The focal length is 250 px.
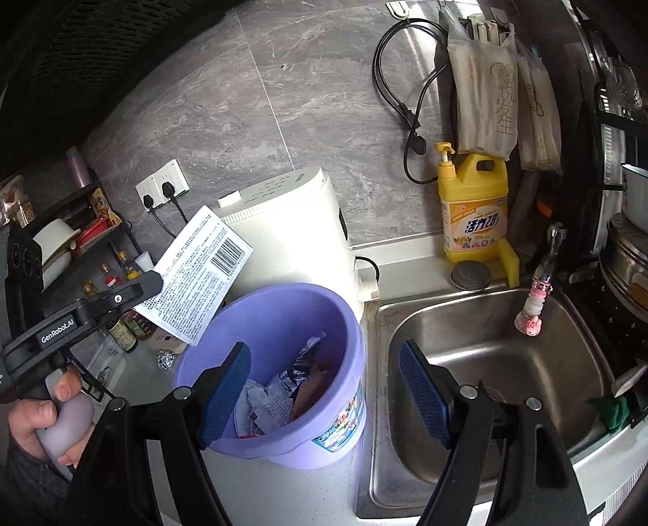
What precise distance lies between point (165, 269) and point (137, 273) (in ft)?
1.877

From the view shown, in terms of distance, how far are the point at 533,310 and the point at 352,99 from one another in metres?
0.454

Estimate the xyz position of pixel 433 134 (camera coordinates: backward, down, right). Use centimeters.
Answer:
(-37.8, -26.7, 20.6)

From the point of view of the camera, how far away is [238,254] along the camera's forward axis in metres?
0.213

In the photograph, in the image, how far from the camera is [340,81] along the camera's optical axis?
348 millimetres

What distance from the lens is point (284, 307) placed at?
29.5 cm

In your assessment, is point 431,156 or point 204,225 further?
point 431,156

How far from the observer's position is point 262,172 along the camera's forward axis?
1.554 ft

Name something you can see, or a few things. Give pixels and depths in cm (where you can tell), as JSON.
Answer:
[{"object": "box", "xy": [194, 278], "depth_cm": 18.4}, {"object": "bottle shelf", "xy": [101, 259]}, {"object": "sink", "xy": [567, 356]}]

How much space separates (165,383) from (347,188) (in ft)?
1.877

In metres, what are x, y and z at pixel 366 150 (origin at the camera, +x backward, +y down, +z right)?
(-0.424, -0.240, 0.080)

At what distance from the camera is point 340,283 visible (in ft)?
1.165

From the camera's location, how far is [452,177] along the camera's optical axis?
365 millimetres

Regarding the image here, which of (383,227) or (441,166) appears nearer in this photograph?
(441,166)

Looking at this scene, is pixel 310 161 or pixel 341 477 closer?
pixel 341 477

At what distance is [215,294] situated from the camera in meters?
0.196

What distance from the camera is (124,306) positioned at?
0.410 ft

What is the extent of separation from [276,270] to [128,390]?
53.5cm
